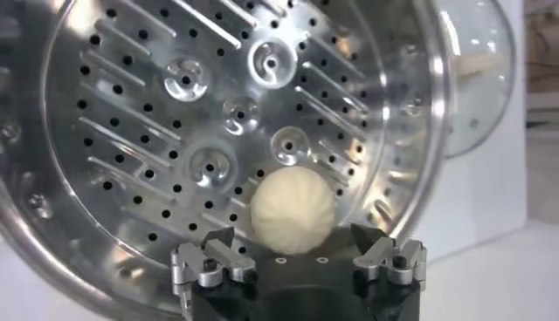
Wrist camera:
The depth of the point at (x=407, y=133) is 24.7 cm.
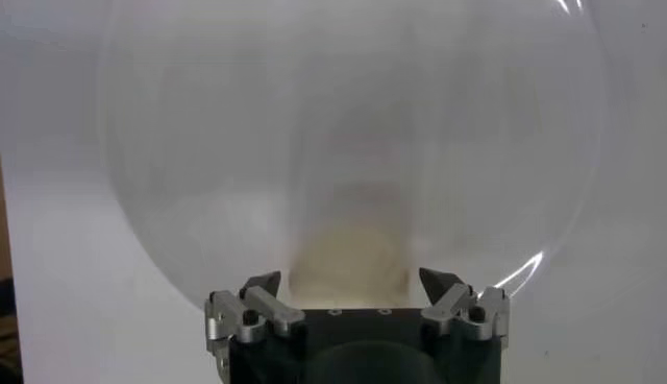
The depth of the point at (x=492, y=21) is 22.2 cm.
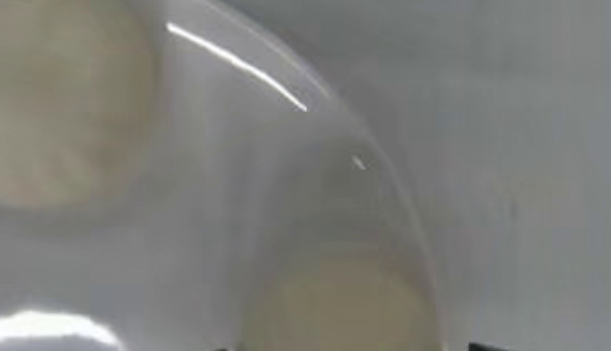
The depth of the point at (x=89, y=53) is 21.7 cm.
